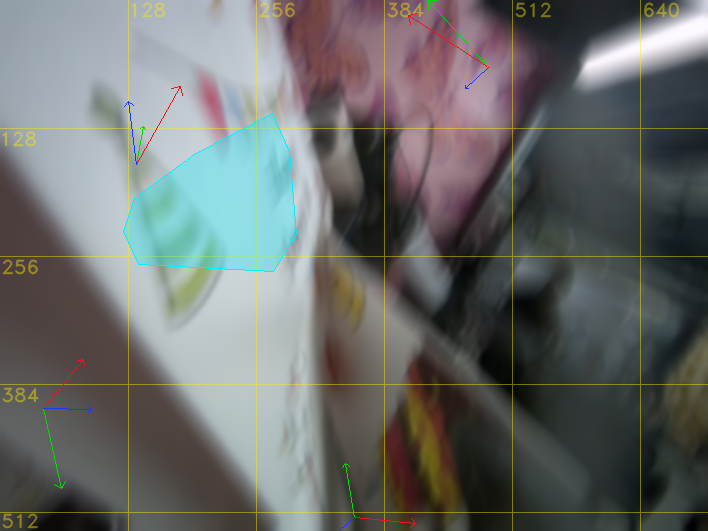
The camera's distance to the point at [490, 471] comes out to 83 mm.
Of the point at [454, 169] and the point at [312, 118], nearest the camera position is the point at [312, 118].
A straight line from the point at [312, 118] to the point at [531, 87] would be 697 mm long.
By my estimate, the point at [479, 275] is 640 mm from the camera.
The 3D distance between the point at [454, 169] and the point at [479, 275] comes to 252 mm.
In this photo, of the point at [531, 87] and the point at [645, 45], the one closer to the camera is the point at [645, 45].
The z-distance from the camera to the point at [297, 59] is 626 mm.
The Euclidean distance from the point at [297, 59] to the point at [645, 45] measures 590 mm.
